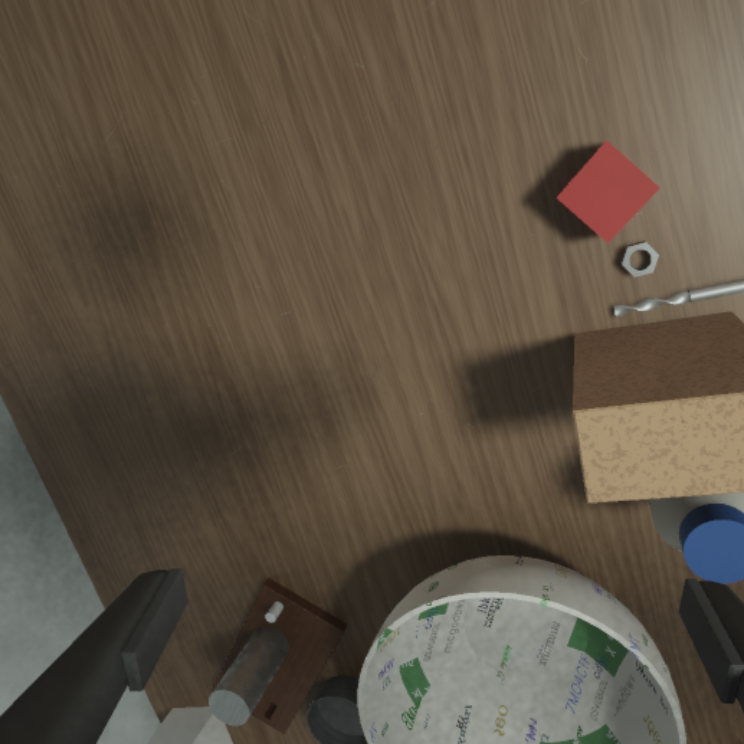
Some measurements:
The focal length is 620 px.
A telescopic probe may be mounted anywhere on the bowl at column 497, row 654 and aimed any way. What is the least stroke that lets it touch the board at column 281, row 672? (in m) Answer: 0.05
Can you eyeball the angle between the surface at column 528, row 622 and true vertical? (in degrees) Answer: 90
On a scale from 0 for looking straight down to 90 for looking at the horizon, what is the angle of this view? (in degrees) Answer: 26
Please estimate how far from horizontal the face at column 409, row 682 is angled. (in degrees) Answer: 58
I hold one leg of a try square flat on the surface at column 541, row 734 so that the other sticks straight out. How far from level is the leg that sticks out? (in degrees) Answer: 47
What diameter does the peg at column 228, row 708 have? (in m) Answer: 0.03
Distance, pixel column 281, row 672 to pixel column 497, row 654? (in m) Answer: 0.16
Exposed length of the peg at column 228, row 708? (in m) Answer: 0.06
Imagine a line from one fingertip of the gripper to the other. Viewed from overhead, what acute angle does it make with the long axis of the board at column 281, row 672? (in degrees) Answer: 64
